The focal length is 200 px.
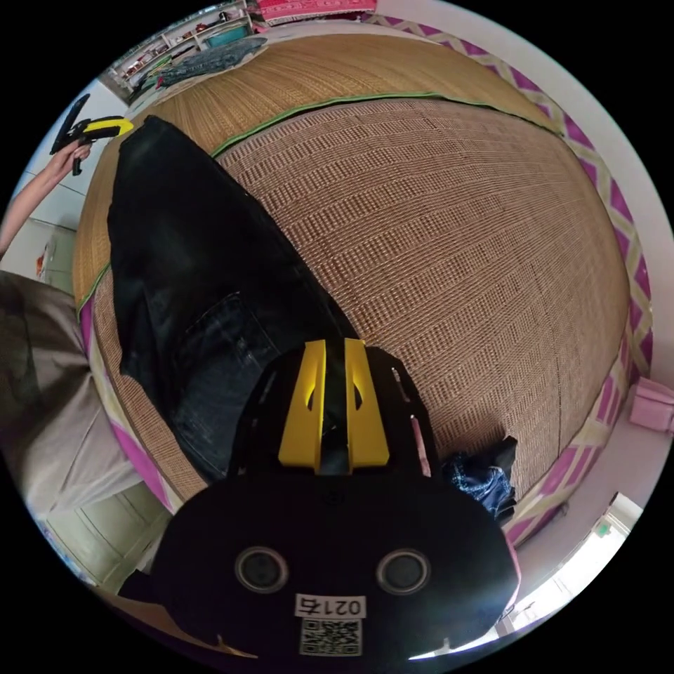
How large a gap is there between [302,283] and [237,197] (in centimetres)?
15.2

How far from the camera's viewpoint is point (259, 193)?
0.198m

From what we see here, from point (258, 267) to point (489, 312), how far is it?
0.279m

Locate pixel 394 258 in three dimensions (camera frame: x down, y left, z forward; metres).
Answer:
(-0.092, -0.063, 0.206)

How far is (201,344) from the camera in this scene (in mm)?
169

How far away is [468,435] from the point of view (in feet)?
0.709

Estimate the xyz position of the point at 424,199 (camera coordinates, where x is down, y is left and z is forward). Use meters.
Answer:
(-0.184, -0.112, 0.203)

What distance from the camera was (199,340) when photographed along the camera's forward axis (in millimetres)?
169

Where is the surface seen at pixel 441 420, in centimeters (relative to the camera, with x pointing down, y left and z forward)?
(9.8, -12.8, 21.4)

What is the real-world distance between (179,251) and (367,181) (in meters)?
0.255

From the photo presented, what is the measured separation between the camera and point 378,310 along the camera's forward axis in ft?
0.683

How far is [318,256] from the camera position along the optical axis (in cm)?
20.5

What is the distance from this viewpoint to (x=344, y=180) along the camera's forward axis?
7.85 inches

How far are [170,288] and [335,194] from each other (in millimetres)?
233

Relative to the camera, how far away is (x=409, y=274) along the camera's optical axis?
20.7cm

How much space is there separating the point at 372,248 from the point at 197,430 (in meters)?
0.279

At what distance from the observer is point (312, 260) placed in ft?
0.672

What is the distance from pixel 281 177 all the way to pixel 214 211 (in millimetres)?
96
